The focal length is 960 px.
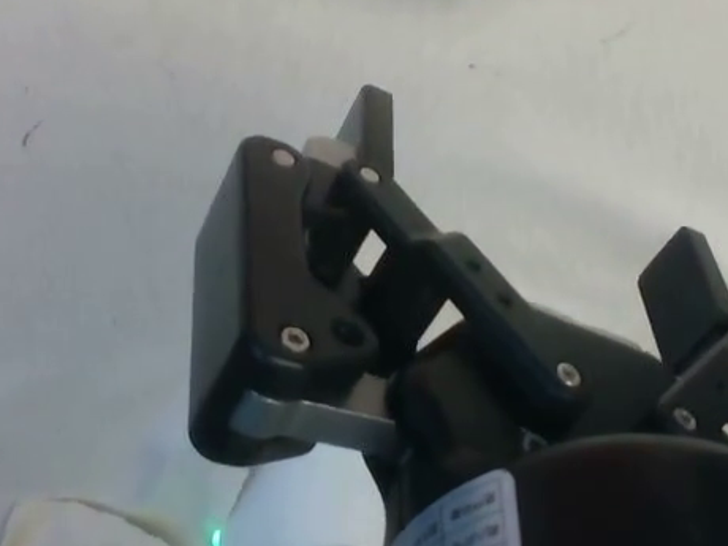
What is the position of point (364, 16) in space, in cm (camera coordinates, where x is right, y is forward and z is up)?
(0.1, 47.8, 12.5)

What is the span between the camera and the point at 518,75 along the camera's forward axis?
0.504 m

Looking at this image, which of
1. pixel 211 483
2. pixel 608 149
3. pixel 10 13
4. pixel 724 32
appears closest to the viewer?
pixel 10 13

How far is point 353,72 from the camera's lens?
495 millimetres

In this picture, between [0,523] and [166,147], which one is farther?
[0,523]

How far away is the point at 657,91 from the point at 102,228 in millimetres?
310

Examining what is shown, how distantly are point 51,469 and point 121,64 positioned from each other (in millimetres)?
302

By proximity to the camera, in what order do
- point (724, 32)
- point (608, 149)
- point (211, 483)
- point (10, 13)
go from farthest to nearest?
point (211, 483) → point (608, 149) → point (724, 32) → point (10, 13)

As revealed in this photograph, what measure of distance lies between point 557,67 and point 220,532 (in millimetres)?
371

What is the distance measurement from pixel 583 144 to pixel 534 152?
28 millimetres

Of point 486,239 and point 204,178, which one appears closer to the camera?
point 204,178

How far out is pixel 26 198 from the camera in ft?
1.718

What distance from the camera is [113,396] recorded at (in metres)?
0.615

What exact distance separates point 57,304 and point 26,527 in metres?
0.201

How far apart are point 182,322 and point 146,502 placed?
158 millimetres

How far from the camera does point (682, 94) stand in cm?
51.9

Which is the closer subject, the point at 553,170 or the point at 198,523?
the point at 553,170

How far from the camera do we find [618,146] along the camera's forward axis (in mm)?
535

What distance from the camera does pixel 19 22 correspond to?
1.529 feet

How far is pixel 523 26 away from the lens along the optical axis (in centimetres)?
48.7

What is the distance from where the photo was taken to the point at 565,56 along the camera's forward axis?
500 millimetres

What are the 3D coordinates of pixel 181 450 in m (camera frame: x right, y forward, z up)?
(-0.121, 0.638, -0.117)

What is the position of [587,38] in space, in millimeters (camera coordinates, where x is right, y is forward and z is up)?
(114, 495, 119)
